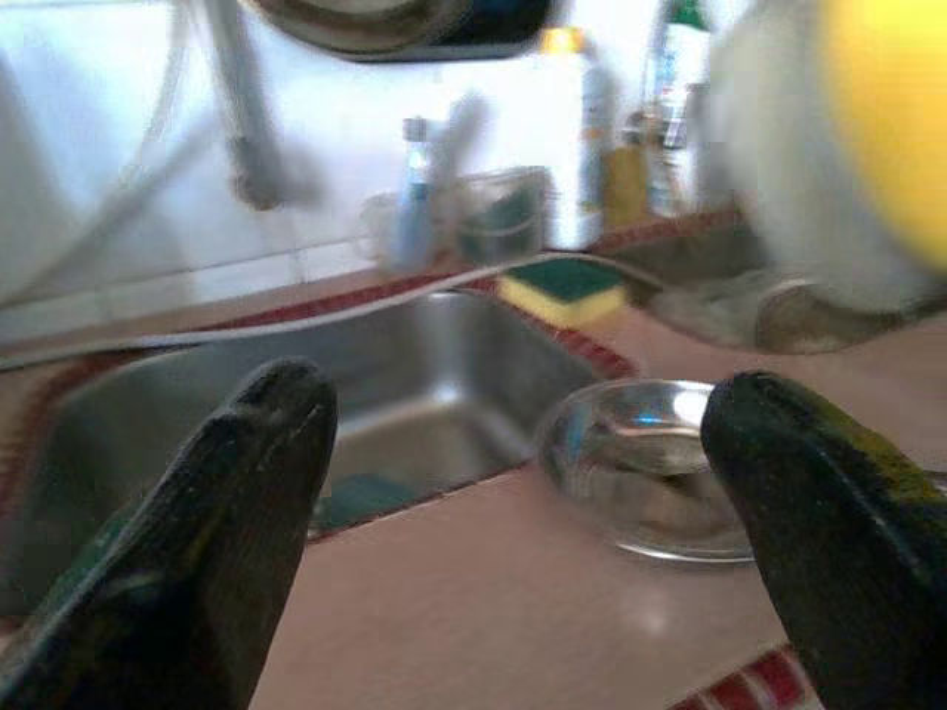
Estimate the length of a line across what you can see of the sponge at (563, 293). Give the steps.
Actual span ~ 11.3 cm
Opposite edges: (499, 293), (623, 293)
Span in the image = 623 - 499 = 124 px
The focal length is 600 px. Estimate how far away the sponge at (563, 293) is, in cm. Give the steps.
Distance from the camera = focal length * actual span / span in the image = 600 * 11.3 / 124 = 54.7 cm
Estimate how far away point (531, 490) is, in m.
0.318
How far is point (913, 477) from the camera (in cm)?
6.7
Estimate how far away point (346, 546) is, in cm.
29.0
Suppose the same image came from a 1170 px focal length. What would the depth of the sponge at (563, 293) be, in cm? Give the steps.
Distance from the camera = focal length * actual span / span in the image = 1170 * 11.3 / 124 = 106.6 cm
